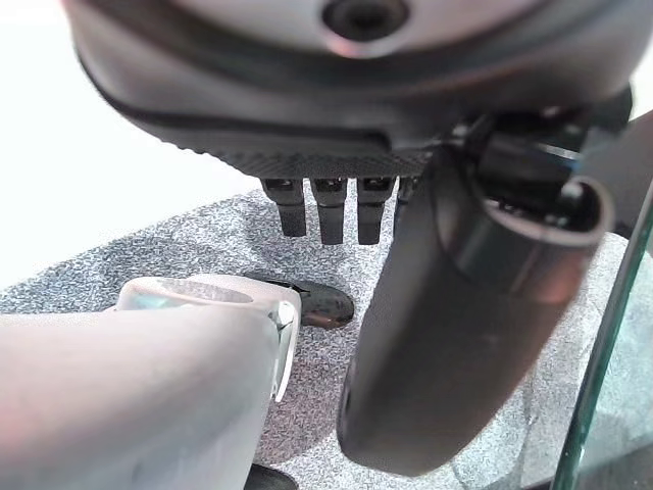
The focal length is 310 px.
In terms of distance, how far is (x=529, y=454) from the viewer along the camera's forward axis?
570mm

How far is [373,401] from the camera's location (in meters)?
0.075

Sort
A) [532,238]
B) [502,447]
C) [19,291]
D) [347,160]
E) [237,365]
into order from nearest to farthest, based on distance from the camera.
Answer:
[532,238] < [347,160] < [237,365] < [19,291] < [502,447]

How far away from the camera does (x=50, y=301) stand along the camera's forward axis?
0.425 metres

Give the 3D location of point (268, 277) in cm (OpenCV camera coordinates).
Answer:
(-11.2, 2.9, 47.5)

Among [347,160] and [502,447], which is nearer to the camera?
[347,160]

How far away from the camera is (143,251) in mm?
446

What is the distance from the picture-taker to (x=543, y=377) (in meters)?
0.589

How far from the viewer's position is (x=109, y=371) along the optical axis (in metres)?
0.079

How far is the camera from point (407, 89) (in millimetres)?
49

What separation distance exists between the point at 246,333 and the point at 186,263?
35.3cm

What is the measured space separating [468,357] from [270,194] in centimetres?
10.8

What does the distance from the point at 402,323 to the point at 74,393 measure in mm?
72

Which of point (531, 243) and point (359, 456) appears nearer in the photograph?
point (531, 243)

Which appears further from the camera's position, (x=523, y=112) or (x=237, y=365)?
(x=237, y=365)

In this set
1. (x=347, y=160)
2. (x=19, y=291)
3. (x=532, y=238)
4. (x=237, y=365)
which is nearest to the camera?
(x=532, y=238)

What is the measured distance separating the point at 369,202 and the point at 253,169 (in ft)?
0.296

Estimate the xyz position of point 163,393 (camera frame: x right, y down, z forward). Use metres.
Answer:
(-0.050, 0.038, 0.087)

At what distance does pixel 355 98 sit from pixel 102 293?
519 millimetres

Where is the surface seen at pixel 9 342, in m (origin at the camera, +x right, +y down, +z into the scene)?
(-0.078, 0.020, 0.071)

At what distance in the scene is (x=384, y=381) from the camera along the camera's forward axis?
0.229 feet

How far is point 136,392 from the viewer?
0.261 ft
